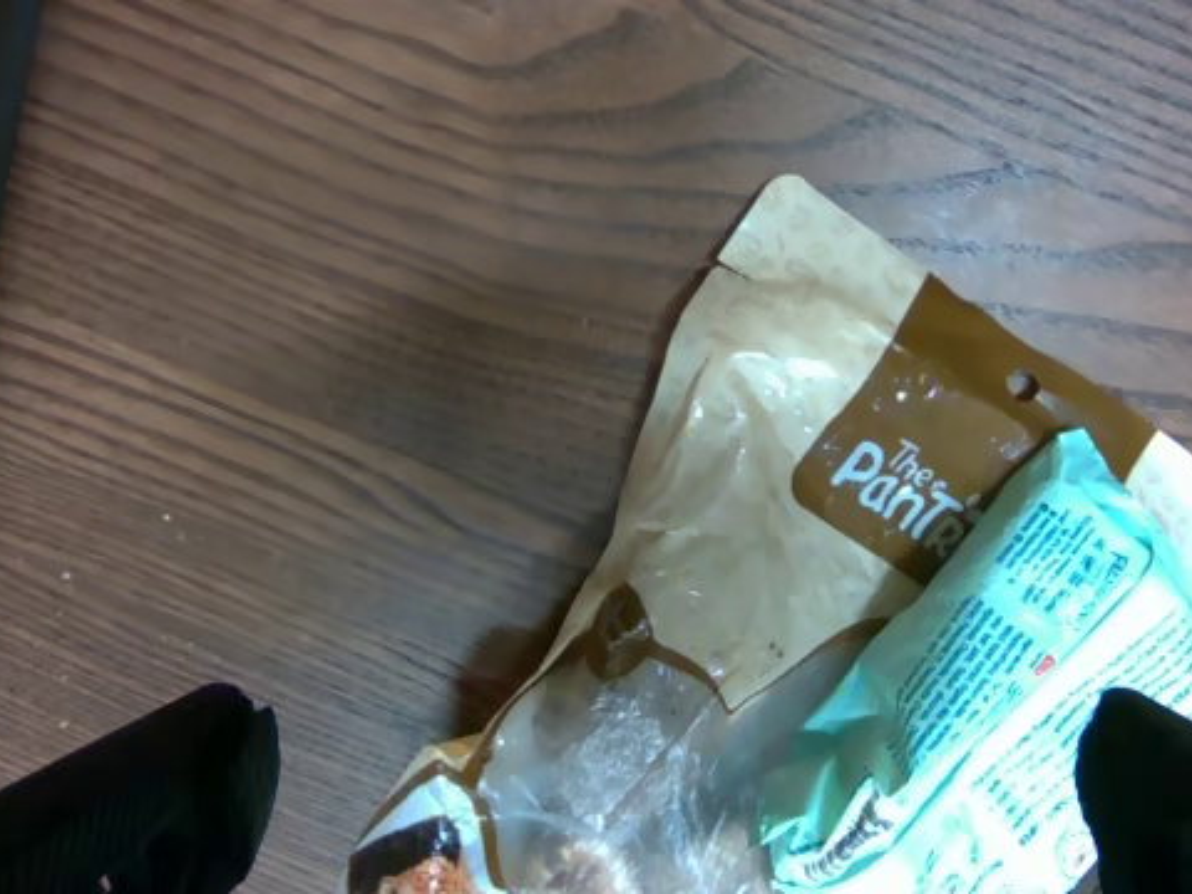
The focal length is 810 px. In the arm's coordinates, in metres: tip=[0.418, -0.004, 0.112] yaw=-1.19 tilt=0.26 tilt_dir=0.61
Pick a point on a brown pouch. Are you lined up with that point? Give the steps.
Brown pouch: at (795, 520)
Spot straight below the gripper: (667, 517)
Error right in the image: about 0.030 m
Error up in the image: about -0.001 m
Image right, in the arm's axes = (cos(yaw), sin(yaw)) = (cos(-1.19), sin(-1.19)) = (0.372, -0.928)
Image up, in the arm's axes = (-sin(yaw), cos(yaw)) = (0.928, 0.372)
Move = error right * image right + error up * image up = 0.030 * (0.372, -0.928) + (-0.001) * (0.928, 0.372) = (0.010, -0.028) m
Target = tip + move = (0.418, -0.004) + (0.010, -0.028) = (0.428, -0.032) m
Length of the move = sqrt(0.010^2 + (-0.028)^2) = 0.030 m
Lined up (within 0.02 m)? 0.030 >= 0.02, so no
